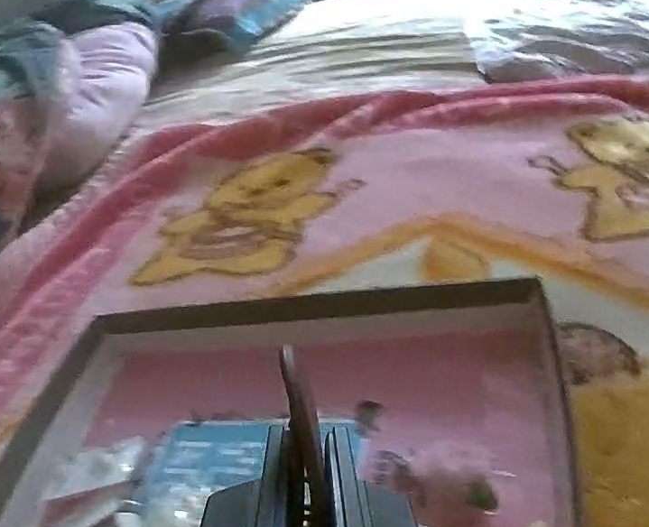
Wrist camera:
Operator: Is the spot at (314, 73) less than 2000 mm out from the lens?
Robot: yes
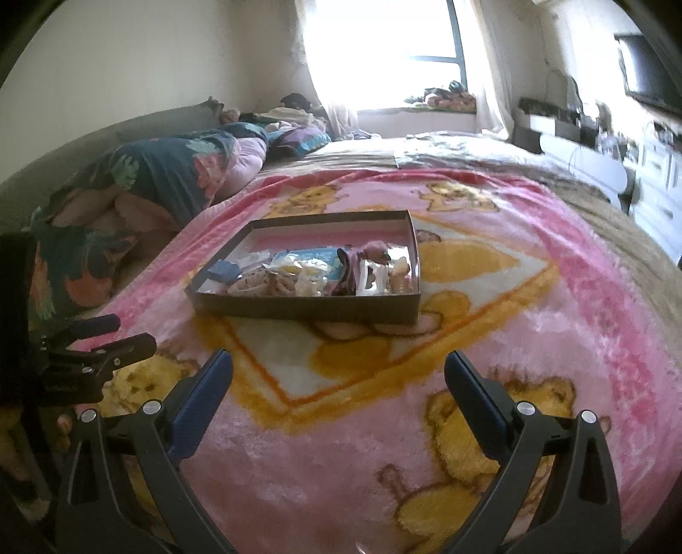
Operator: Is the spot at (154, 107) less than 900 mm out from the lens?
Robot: no
